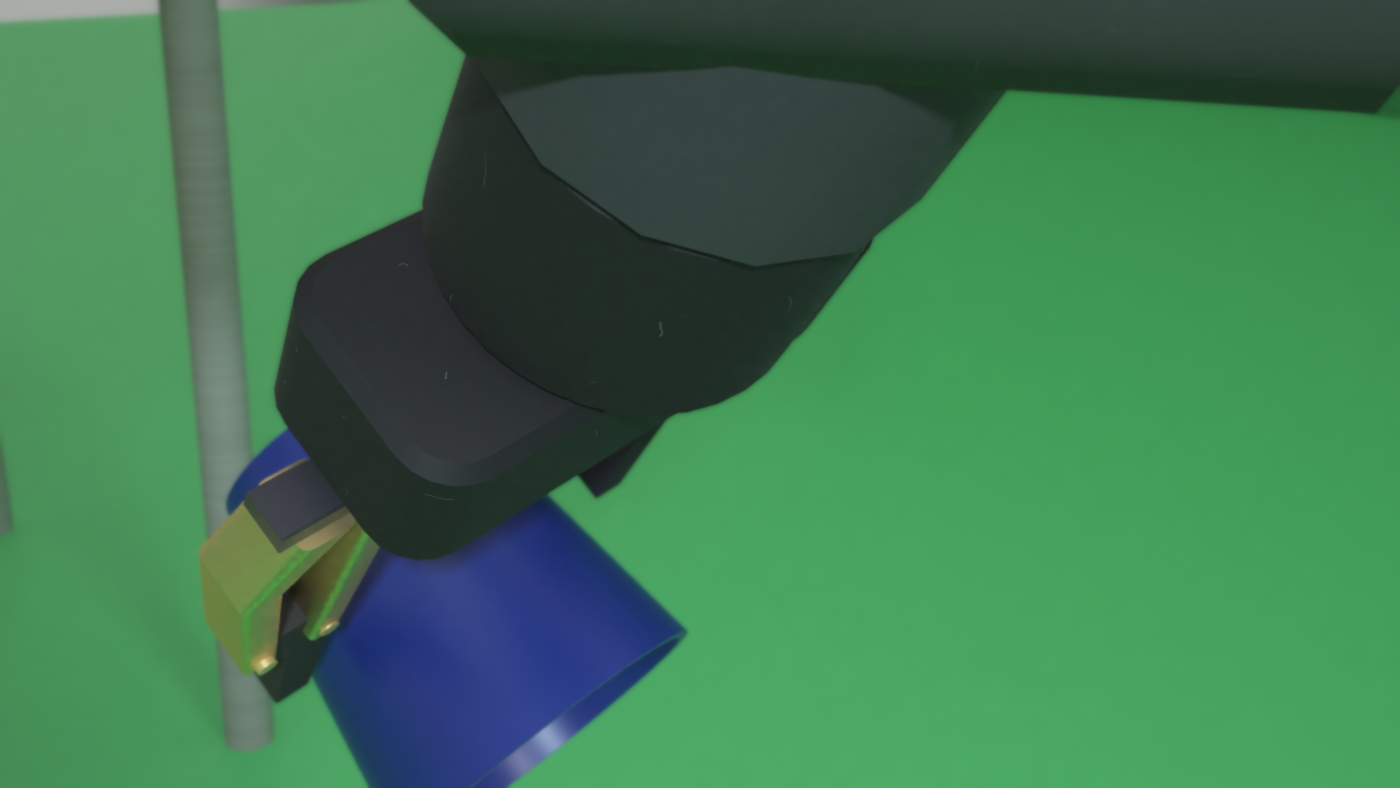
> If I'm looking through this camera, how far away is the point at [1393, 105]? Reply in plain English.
3169 mm, roughly.
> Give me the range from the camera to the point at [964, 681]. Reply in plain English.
That's 974 mm.
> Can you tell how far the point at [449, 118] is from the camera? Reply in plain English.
I'd estimate 234 mm.
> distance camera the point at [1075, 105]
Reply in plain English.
About 3216 mm.
